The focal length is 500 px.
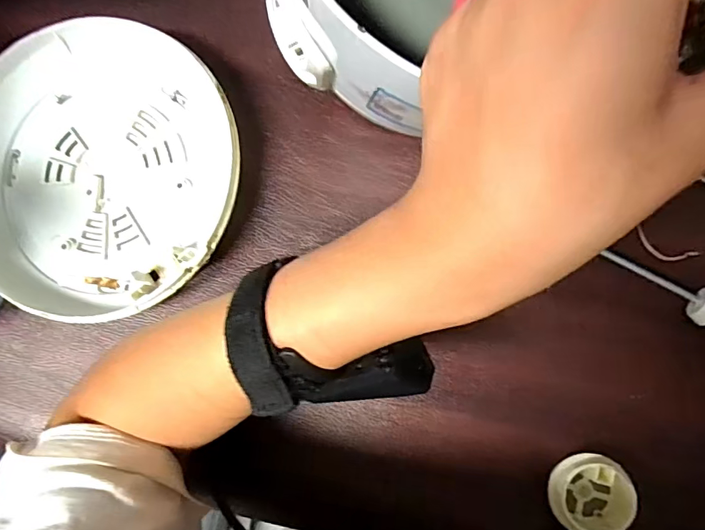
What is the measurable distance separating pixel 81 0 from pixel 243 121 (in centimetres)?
27.2

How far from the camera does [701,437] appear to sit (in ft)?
1.045

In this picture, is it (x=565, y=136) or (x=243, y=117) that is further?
(x=243, y=117)

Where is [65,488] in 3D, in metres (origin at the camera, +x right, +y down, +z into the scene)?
(-0.128, 0.099, 0.204)

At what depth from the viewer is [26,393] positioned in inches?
13.31

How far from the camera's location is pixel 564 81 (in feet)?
0.423

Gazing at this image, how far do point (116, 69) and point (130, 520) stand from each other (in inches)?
12.44

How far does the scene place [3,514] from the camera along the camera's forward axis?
0.205 metres

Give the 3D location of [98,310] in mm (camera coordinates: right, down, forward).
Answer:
(-173, 31, 322)

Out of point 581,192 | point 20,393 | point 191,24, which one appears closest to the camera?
point 581,192

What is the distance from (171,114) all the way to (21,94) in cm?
11.0

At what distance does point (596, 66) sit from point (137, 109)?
0.317m

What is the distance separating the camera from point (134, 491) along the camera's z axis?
0.214 metres

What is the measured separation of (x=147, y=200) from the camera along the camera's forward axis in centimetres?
34.1

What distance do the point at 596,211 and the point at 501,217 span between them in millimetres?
25

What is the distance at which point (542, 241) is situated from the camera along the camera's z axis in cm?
15.2

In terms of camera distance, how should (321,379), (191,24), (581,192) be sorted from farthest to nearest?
(191,24) > (321,379) > (581,192)

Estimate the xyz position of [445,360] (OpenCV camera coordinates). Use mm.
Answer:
(61, 63, 334)

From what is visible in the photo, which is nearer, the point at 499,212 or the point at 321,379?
the point at 499,212

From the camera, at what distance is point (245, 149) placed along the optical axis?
0.359m

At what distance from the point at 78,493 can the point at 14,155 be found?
0.896 ft

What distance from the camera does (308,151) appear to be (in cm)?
35.3
